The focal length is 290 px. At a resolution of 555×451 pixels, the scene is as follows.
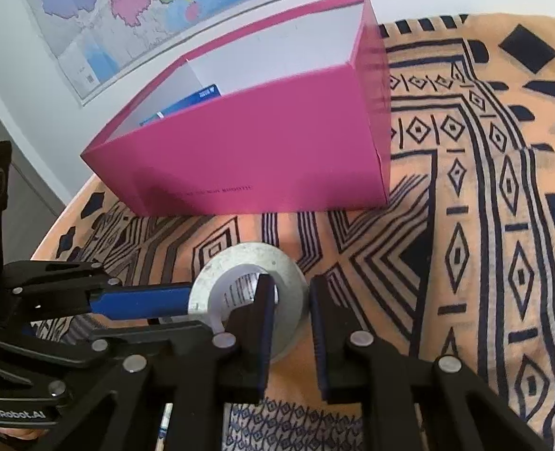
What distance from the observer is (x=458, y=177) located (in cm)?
16.9

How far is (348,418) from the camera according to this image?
11.3cm

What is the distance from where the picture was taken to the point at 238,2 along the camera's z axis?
332mm

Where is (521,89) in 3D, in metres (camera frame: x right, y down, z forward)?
(0.262, -0.143, 0.204)

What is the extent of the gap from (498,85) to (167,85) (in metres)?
0.428

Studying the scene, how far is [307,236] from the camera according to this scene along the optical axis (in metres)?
0.202

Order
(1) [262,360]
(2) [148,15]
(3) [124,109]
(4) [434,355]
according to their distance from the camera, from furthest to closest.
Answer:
(2) [148,15], (3) [124,109], (4) [434,355], (1) [262,360]

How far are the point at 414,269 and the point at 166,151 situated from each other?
0.190 meters

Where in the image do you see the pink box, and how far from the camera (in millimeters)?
(255, 149), 179 millimeters

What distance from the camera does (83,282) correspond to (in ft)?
0.436

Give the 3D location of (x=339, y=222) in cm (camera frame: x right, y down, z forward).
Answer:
(4.3, -0.2, 19.9)

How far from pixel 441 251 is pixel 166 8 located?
0.522m

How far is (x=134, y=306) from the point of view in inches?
5.28

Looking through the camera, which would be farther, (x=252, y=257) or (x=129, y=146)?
(x=129, y=146)

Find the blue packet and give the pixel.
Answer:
[194,100]

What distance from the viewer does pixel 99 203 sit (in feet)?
1.341

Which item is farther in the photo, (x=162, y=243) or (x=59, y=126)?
(x=59, y=126)

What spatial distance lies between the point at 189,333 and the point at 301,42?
1.167 ft

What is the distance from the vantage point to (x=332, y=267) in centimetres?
17.7
